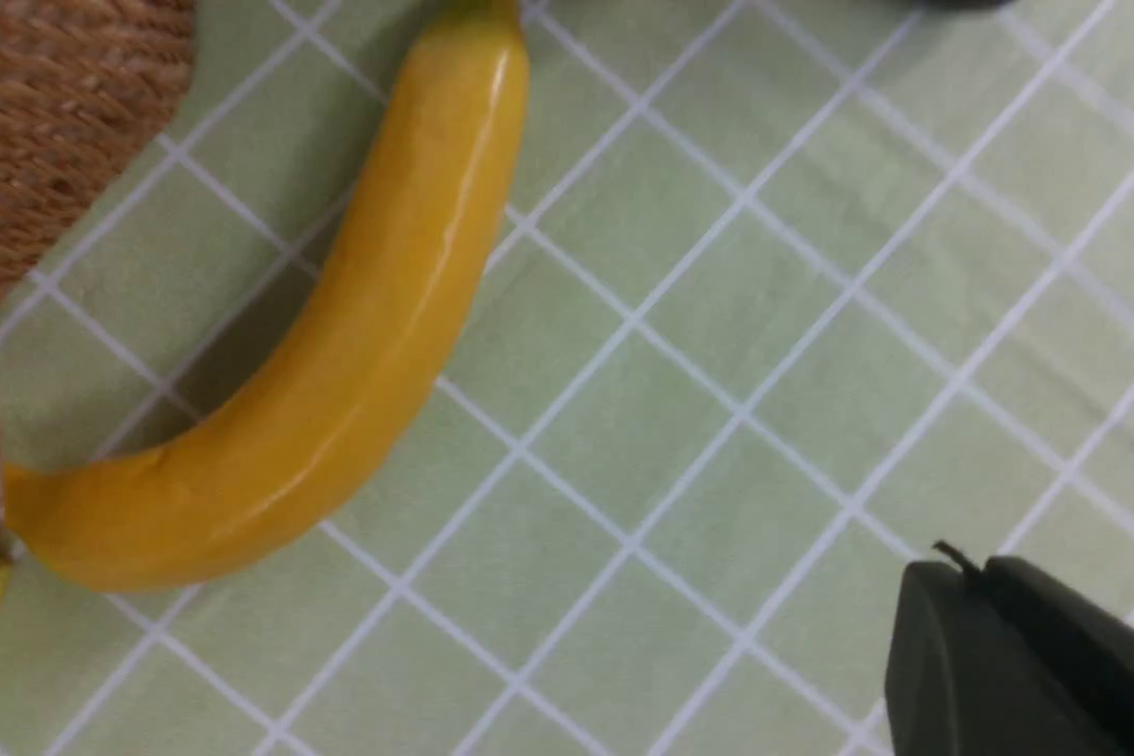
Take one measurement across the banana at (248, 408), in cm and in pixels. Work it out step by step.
Physical size ≈ 14.4 cm
Edges: (80, 584), (524, 120)
Size in pixels = √((524 - 80)² + (584 - 120)²) = 642 px
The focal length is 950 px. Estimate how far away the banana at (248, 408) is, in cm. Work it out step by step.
Depth = focal length × physical size / size in pixels = 950 × 14.4 / 642 = 21.3 cm
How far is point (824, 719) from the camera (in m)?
0.247
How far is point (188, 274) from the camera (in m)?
0.246
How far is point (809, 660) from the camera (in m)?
0.248
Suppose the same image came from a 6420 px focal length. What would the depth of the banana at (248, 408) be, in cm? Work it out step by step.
Depth = focal length × physical size / size in pixels = 6420 × 14.4 / 642 = 144.0 cm
